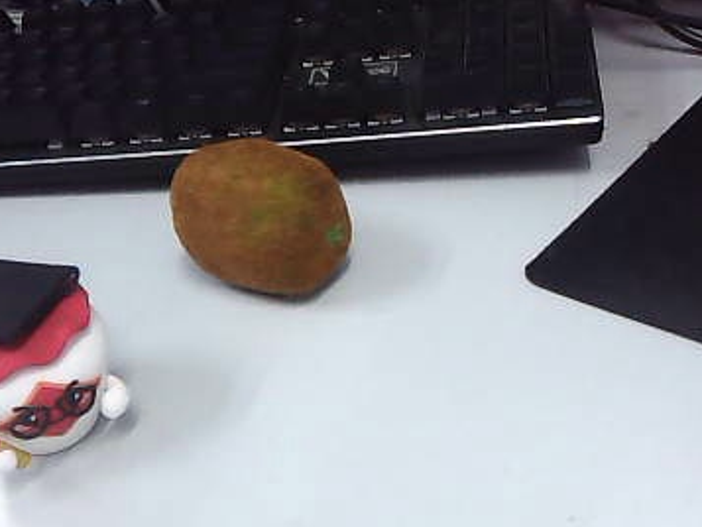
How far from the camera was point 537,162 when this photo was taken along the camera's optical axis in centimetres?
41.0

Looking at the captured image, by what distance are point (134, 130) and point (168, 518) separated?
0.688 ft

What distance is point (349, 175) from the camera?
42.1 centimetres

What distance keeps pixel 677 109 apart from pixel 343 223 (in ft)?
0.65

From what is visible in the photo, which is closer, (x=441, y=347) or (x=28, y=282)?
(x=28, y=282)

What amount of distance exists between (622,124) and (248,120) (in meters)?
0.18

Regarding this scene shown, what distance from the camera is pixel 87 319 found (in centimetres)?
27.9

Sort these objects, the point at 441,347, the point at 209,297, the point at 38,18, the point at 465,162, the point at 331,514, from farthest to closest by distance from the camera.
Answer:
the point at 38,18 > the point at 465,162 > the point at 209,297 > the point at 441,347 > the point at 331,514

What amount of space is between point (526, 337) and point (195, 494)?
0.414 feet

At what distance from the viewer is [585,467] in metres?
0.26

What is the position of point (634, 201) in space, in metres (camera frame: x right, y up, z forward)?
(0.118, 0.026, 0.374)

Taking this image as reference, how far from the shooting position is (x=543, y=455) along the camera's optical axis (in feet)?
0.89

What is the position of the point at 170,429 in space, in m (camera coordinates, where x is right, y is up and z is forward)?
(-0.060, -0.056, 0.297)

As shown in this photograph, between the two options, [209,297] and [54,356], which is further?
[209,297]

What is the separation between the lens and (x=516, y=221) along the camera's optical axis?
375 millimetres

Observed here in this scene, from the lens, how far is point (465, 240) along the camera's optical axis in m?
0.37

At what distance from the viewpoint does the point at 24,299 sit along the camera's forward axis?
273 mm

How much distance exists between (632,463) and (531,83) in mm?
189

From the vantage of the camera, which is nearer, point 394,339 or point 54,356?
point 54,356

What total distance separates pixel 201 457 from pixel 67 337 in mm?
57

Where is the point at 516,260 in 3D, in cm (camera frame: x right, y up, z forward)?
(6.5, 0.1, 35.2)

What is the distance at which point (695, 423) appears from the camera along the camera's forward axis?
0.27m

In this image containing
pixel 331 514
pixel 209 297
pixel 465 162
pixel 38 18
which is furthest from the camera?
pixel 38 18
